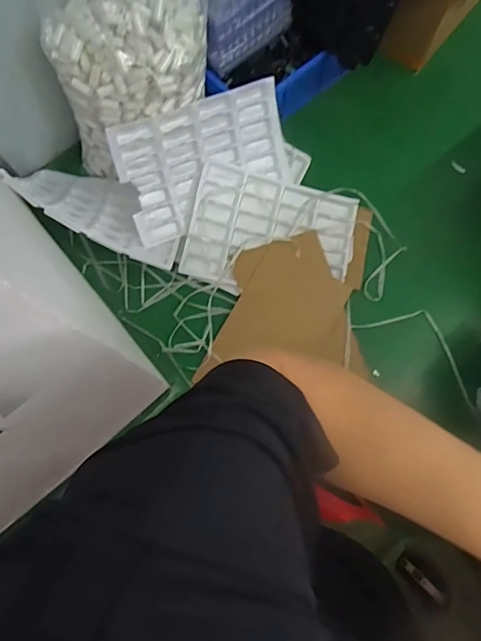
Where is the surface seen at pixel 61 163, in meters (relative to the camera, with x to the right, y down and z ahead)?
(-0.566, -0.494, 1.402)

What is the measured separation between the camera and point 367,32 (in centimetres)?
116.5

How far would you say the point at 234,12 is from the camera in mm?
1156

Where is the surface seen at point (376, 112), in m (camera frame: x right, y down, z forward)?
(0.426, -0.652, 1.392)

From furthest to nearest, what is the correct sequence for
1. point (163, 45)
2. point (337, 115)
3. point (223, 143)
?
point (337, 115) > point (223, 143) > point (163, 45)

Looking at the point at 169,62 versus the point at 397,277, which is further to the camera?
the point at 397,277

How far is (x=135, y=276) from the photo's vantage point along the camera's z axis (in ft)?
4.19

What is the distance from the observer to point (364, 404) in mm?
325

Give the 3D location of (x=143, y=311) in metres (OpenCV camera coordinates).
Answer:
(-0.280, -0.027, 1.275)

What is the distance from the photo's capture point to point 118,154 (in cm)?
109.6

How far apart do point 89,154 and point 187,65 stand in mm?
445

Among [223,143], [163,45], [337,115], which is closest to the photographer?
[163,45]

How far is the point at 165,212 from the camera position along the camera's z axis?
1227 mm

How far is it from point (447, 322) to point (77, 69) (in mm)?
1152

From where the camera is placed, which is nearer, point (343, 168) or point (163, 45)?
point (163, 45)

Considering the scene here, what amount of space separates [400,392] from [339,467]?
0.97 meters

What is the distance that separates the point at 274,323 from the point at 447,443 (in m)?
0.95

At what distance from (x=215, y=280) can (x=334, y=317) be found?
34.8 cm

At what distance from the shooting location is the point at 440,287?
129.3 centimetres

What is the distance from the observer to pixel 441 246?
1.32m

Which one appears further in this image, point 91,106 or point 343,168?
point 343,168

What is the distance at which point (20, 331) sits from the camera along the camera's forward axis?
0.39 metres

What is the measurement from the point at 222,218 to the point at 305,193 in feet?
0.85
